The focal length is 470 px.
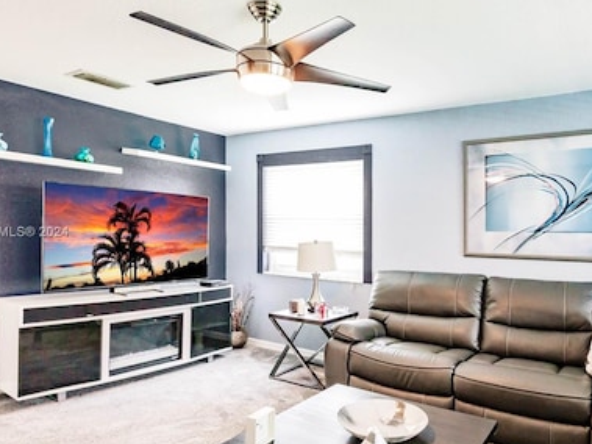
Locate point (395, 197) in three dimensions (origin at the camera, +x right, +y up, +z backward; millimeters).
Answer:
(988, 235, -4461)

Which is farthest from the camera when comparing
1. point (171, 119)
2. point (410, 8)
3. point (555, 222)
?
point (171, 119)

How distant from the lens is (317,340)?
4.85 meters

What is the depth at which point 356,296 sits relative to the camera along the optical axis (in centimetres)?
468

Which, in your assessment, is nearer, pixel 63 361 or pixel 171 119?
pixel 63 361

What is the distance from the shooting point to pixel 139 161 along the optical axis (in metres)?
5.10

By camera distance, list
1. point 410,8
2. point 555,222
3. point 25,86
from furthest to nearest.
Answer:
point 25,86 > point 555,222 > point 410,8

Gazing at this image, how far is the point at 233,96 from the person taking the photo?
4.14 metres

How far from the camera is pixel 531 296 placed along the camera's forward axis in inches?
126

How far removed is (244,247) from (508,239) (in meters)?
3.09

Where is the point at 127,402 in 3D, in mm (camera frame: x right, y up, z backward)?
(-1266, -1395, -3821)

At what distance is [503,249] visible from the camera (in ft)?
12.4

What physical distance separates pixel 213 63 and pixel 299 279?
256 centimetres

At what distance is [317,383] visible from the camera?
4064 millimetres

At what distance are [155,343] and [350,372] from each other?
2.03 meters

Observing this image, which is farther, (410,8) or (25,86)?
(25,86)

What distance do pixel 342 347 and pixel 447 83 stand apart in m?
2.19

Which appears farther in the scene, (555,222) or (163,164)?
(163,164)

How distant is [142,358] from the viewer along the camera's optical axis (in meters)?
4.48

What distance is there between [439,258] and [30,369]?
3.37 meters

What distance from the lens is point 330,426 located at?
6.85ft

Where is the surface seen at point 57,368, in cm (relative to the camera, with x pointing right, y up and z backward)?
(-180, -113, -390)

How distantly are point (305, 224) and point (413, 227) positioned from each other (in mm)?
1285
